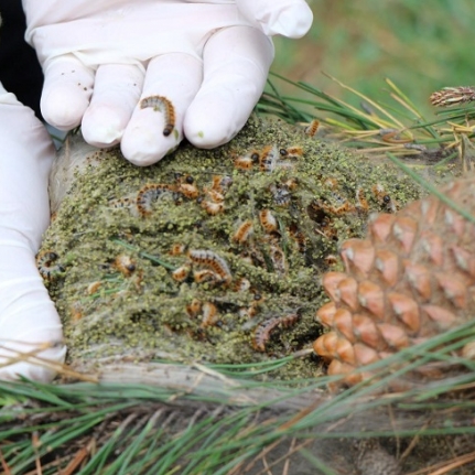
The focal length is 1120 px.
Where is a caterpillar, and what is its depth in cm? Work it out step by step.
Pixel: (269, 327)
Opposite edges: (252, 343), (295, 313)
Size in pixels = sqrt((295 - 252)^2 + (343 - 313)^2) = 52 px
True size ≈ 2.1 cm
Depth = focal length * true size / size in pixels = 1120 * 2.1 / 52 = 45.2 cm
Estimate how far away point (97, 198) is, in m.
0.51
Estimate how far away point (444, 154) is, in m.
0.55
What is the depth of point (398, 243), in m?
0.42
